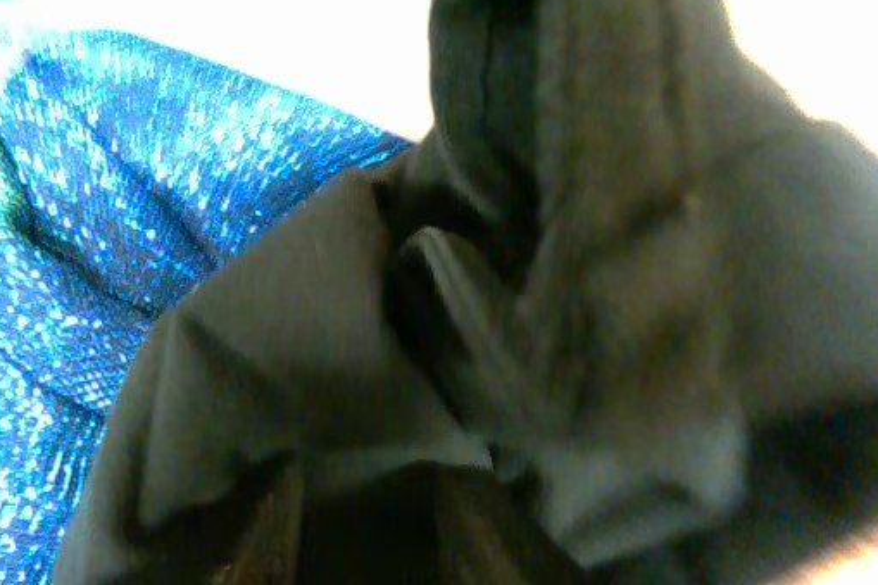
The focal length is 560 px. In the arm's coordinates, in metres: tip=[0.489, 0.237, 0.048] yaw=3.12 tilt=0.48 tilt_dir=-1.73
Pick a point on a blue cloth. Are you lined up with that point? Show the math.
Blue cloth: pixel (28, 225)
Spot straight below the gripper: (364, 477)
Error right in the image ≈ -0.080 m
Error up in the image ≈ 0.048 m
Image right, in the arm's axes = (cos(yaw), sin(yaw)) = (cos(3.12), sin(3.12)) = (-1.000, 0.022)
Image up, in the arm's axes = (-sin(yaw), cos(yaw)) = (-0.022, -1.000)
Move = error right × image right + error up × image up = -0.080 × (-1.000, 0.022) + 0.048 × (-0.022, -1.000) = (0.079, -0.050) m
Goal = tip + move = (0.489, 0.237) + (0.079, -0.050) = (0.568, 0.187) m
Length of the move = √(0.079² + (-0.050)²) = 0.093 m
Lined up (within 0.02 m)? 0.093 ≥ 0.02, so no
